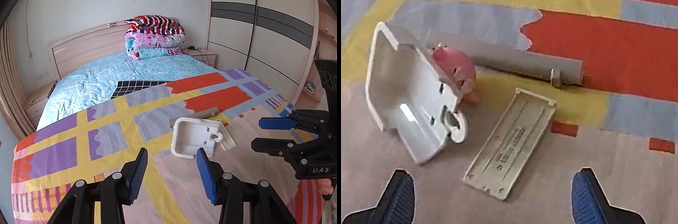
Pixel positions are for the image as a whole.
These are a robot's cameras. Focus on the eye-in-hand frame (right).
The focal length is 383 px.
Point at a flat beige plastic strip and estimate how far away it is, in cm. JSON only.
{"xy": [510, 144], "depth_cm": 16.2}
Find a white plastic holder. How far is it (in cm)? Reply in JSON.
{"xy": [411, 101], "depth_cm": 17.1}
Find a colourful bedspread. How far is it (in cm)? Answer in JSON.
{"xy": [656, 156], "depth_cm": 14.8}
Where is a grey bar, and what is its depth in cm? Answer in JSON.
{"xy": [528, 63], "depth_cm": 17.8}
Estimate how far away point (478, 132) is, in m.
0.17
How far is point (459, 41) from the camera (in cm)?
19.6
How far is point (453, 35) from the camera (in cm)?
20.2
